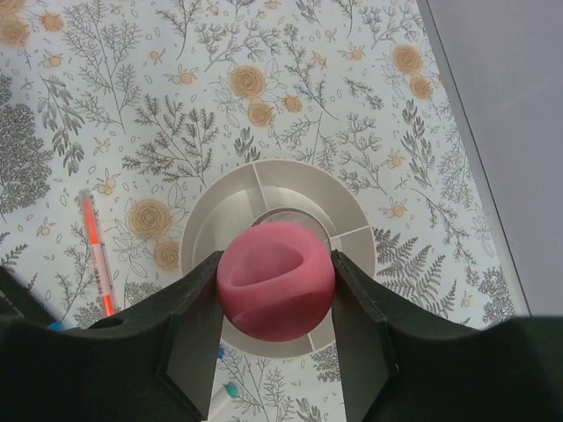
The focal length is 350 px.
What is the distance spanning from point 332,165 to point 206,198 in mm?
163

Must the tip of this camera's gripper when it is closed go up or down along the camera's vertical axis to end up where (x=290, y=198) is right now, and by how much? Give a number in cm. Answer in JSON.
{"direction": "up", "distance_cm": 3.4}

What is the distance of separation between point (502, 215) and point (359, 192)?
0.191m

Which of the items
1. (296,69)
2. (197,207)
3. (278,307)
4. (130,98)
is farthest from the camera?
(296,69)

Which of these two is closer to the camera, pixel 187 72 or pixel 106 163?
pixel 106 163

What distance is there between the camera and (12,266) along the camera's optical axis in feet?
1.012

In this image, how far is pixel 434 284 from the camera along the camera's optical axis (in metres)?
0.375

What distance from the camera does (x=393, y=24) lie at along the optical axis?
1.419 feet

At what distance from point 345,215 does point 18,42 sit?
0.371 meters

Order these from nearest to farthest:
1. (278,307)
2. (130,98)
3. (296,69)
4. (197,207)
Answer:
(278,307) < (197,207) < (130,98) < (296,69)

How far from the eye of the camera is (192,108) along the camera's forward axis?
1.200 feet

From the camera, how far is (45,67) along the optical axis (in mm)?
348

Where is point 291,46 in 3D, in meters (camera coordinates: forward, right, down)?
(0.401, 0.011, -0.197)

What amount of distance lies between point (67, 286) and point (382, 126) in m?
0.366

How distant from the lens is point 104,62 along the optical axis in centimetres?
35.9

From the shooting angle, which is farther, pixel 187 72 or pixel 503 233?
pixel 503 233

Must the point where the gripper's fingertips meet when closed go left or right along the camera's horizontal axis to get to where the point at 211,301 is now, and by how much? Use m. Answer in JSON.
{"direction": "left", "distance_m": 0.021}

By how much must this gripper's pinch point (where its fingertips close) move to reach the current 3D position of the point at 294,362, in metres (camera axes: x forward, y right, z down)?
(0.186, 0.013, 0.125)

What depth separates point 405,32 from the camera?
17.07 inches

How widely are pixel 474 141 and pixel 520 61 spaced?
103 mm

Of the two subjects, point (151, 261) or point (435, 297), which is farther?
point (435, 297)

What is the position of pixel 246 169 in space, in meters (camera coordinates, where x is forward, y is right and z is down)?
(0.280, -0.028, -0.037)

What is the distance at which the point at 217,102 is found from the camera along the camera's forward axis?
372 mm

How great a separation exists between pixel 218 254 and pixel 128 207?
23.4 cm

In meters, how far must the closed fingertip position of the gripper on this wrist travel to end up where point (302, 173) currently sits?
0.150

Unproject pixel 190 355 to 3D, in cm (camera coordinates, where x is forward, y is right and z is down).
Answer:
(8.6, -2.3, 3.5)

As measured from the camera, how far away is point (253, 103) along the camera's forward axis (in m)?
0.379
